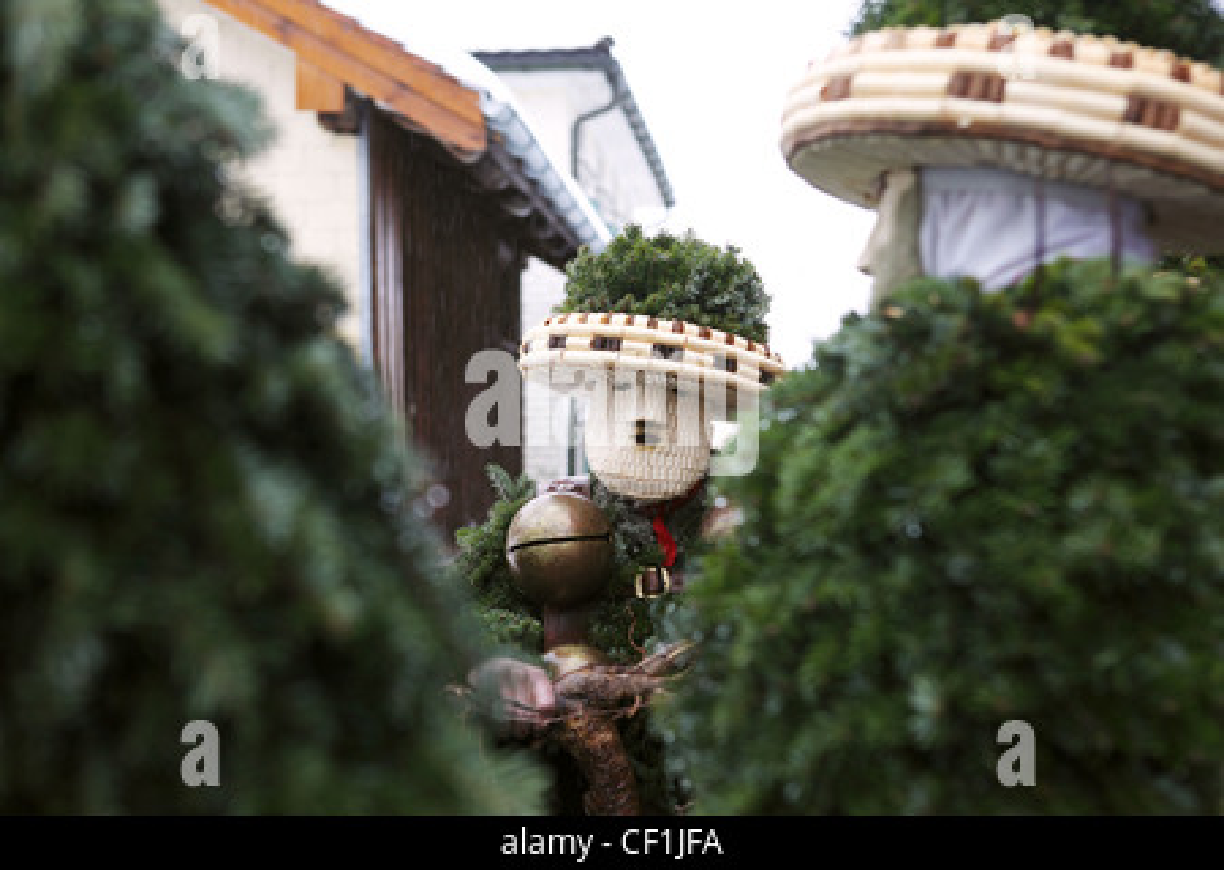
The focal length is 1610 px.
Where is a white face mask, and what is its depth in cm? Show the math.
Location: (648, 436)
Edge pixels: (607, 379), (692, 488)
Apparent size = √((692 − 607)² + (488 − 379)²) = 138 px
True size ≈ 25.3 cm
Distance = focal length × true size ÷ apparent size = 1610 × 25.3 ÷ 138 = 295.2 cm
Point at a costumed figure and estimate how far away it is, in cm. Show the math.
Location: (613, 539)
Edge pixels: (558, 811), (662, 235)
Apparent size = √((662 − 558)² + (811 − 235)²) = 585 px
True size ≈ 106.4 cm
Distance = focal length × true size ÷ apparent size = 1610 × 106.4 ÷ 585 = 292.8 cm
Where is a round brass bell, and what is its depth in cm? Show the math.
Location: (561, 550)
Edge pixels: (550, 493), (569, 604)
Apparent size = √((569 − 550)² + (604 − 493)²) = 113 px
True size ≈ 20.5 cm
Distance = focal length × true size ÷ apparent size = 1610 × 20.5 ÷ 113 = 292.1 cm
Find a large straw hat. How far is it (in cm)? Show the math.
Location: (646, 352)
Edge pixels: (523, 343), (782, 362)
Apparent size = √((782 − 523)² + (362 − 343)²) = 260 px
True size ≈ 45.1 cm
Distance = focal length × true size ÷ apparent size = 1610 × 45.1 ÷ 260 = 279.3 cm
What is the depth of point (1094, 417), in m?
1.939
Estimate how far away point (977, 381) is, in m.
1.980
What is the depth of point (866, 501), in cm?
197.2
